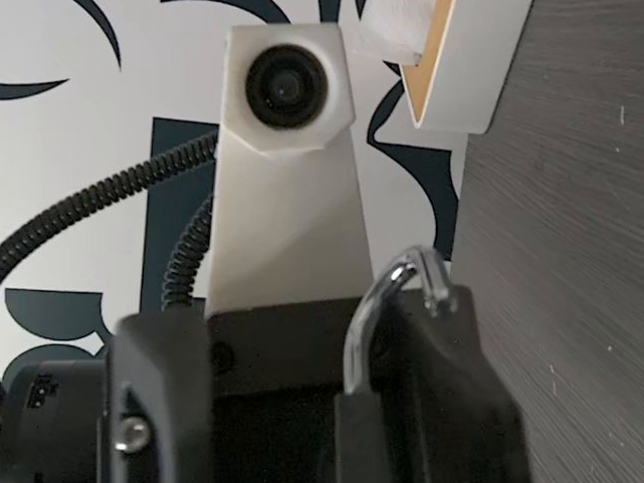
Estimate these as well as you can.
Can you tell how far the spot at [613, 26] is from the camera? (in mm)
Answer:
Approximately 370 millimeters.
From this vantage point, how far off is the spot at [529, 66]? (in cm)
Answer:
Approximately 48.4 centimeters.
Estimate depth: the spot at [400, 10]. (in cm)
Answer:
Approximately 54.6 centimeters.
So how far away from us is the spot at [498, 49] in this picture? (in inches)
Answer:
Approximately 19.8 inches.
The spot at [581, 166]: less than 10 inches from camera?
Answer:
No.
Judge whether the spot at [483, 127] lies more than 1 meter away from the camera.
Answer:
No.
